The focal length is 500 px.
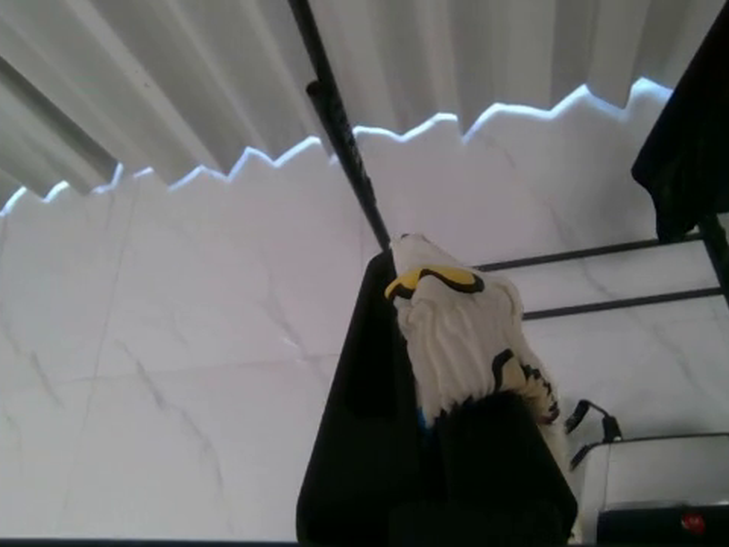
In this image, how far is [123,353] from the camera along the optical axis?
1317mm

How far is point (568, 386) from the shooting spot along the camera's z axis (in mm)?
1056

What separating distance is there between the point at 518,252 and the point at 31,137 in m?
1.423

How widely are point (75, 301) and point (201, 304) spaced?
16.19 inches

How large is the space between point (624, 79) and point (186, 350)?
134.6 centimetres

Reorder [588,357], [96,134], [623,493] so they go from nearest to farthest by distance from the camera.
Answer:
[623,493] → [588,357] → [96,134]

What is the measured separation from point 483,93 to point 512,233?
42.6 cm

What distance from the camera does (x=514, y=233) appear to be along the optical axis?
124.8cm

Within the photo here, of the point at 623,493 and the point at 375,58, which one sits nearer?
the point at 623,493

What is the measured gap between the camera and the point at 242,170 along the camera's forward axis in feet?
5.066

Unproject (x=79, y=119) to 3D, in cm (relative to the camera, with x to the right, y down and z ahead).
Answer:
(-82.1, -44.5, 141.2)

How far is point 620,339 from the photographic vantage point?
1.081 metres

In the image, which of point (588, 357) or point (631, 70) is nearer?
point (588, 357)

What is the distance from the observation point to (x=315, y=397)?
3.808 ft

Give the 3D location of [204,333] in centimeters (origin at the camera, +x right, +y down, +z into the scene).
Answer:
(-42.3, 15.8, 130.1)

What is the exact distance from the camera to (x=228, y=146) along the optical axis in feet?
5.008

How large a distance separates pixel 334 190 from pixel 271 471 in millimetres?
770

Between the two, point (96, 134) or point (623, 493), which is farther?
point (96, 134)

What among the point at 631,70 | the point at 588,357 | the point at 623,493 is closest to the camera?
the point at 623,493

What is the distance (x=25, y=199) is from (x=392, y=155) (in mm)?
1267

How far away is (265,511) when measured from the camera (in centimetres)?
106.1

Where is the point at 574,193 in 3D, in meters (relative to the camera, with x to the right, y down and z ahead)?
(0.531, -0.202, 1.254)

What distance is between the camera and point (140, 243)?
1491 mm
